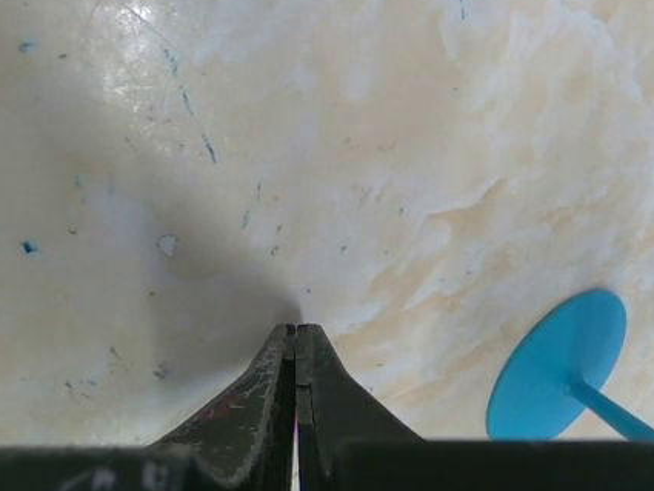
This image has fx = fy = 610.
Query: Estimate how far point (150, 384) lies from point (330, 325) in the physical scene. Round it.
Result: 5 cm
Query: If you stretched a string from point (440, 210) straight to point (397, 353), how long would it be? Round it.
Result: 5 cm
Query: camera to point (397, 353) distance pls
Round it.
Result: 18 cm
